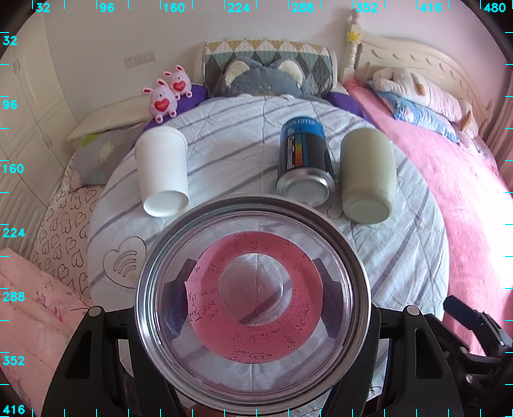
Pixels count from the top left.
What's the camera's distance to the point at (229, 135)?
That's 30.8 cm.
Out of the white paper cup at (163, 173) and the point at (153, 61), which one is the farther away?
The point at (153, 61), by depth.
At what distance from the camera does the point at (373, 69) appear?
About 79.4 cm from the camera.
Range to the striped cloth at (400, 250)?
Around 18.2 cm.
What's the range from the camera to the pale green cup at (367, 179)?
17.5 cm from the camera.
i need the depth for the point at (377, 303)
The depth is 15.2 cm.
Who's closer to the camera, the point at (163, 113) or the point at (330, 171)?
The point at (330, 171) is closest.
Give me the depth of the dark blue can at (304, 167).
Around 18.3 cm.
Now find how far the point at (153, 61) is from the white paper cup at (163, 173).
Around 128.9 cm, point to point.
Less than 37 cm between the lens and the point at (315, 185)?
Yes
